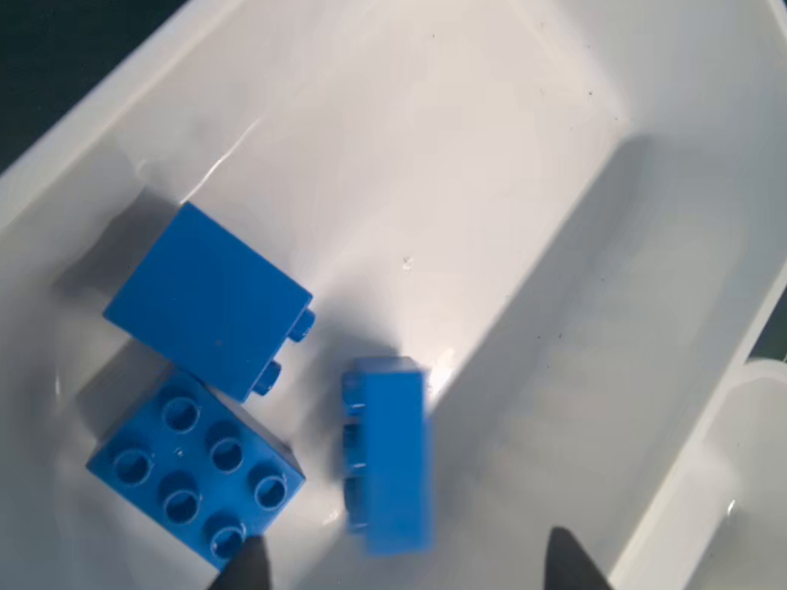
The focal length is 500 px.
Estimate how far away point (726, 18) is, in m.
0.159
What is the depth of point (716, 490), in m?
0.248
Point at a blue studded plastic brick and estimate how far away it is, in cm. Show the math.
Pixel: (207, 302)
Edge pixels: (144, 257), (275, 354)
Size in pixels = sqrt((275 - 144)**2 + (354 - 257)**2) = 163 px
True size ~ 3.8 cm
Distance = focal length * true size / size in pixels = 500 * 3.8 / 163 = 11.7 cm
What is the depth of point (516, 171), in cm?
19.2
